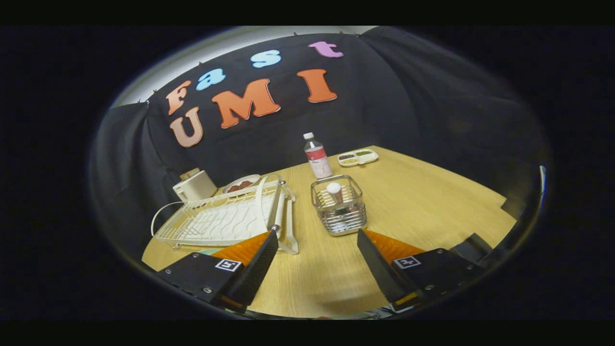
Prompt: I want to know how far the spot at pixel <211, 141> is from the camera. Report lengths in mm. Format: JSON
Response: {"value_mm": 746}

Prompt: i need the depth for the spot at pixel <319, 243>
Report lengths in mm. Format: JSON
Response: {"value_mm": 250}

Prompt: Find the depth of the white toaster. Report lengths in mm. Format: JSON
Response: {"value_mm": 566}

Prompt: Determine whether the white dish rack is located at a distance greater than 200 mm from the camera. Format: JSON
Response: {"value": true}

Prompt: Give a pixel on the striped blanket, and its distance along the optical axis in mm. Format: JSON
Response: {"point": null, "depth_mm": null}

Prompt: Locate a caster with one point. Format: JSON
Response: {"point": null}

